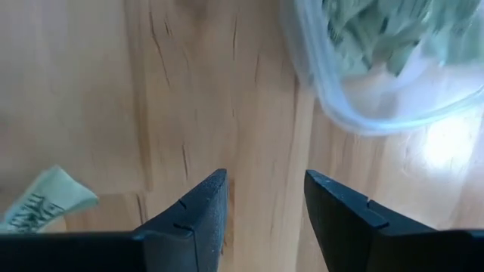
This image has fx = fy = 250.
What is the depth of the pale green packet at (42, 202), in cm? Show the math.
Actual size: about 2.0 cm
Endpoints: (33, 182), (51, 220)
Size in pixels = sqrt((51 - 33)^2 + (220 - 182)^2) = 42 px
Depth = focal length * actual size / size in pixels = 250 * 2.0 / 42 = 11.9 cm
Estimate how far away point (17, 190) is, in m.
0.12
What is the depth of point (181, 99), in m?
0.12
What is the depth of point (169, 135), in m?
0.12
